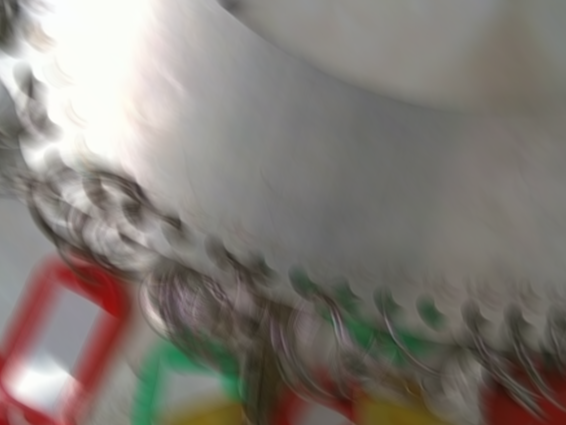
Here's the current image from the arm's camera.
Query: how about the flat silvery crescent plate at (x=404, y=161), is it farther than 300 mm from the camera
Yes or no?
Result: no
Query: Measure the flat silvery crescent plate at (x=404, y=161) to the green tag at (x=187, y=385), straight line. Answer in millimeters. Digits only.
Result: 73
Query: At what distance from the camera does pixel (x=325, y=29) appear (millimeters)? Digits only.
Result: 119
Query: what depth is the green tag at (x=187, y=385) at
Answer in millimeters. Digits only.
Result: 119
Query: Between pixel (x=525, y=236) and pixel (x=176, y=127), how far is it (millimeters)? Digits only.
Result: 86
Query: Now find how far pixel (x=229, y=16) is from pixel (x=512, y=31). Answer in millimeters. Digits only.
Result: 66
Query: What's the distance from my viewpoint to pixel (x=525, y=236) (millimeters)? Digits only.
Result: 119
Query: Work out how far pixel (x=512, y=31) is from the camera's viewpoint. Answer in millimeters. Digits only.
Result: 119
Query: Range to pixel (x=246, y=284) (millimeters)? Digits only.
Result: 118
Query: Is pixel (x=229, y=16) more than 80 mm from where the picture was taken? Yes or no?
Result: yes
